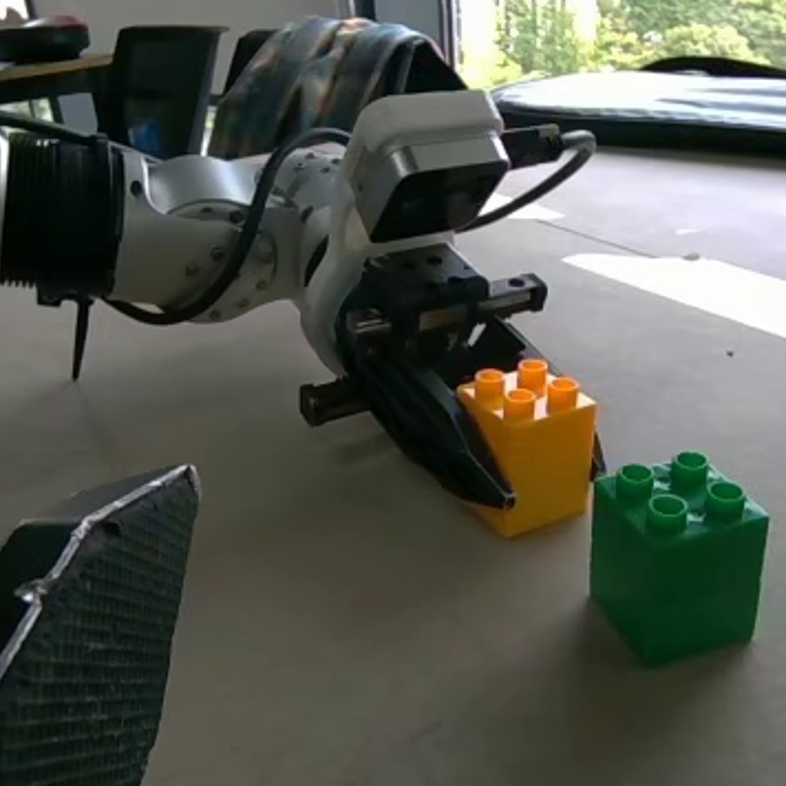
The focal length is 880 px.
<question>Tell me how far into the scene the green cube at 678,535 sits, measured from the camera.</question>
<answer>20.3 centimeters</answer>
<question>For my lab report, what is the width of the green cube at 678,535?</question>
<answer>4.2 centimeters</answer>
